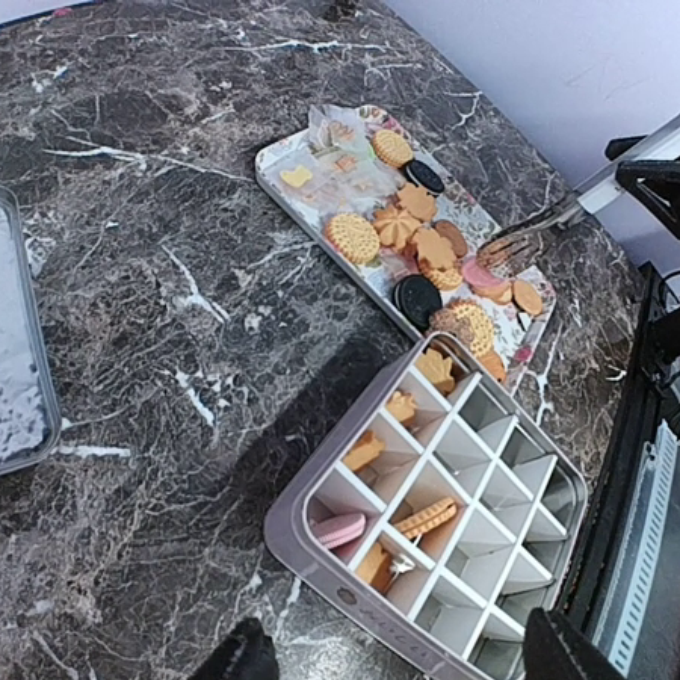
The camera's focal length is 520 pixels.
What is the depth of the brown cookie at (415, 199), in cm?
49.5
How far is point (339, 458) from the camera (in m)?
0.274
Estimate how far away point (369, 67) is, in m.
0.580
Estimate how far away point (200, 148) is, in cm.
37.8
